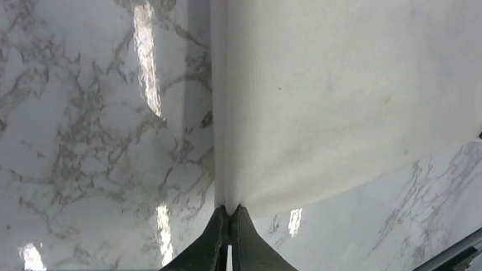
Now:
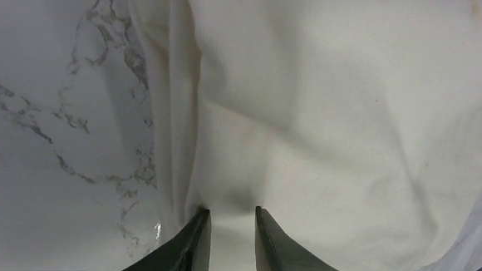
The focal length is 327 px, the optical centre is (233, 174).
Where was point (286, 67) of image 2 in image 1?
out of view
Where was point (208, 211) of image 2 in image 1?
on the gripper
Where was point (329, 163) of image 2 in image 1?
out of view
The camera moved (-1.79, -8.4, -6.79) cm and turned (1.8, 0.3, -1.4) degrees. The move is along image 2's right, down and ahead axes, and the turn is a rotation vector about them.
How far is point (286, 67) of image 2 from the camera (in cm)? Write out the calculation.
In image 1: out of view, so can't triangulate
Estimated depth ≈ 13.0 cm
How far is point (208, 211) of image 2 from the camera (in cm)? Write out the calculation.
In image 1: it moves with the camera, so can't triangulate
Estimated depth ≈ 13.8 cm
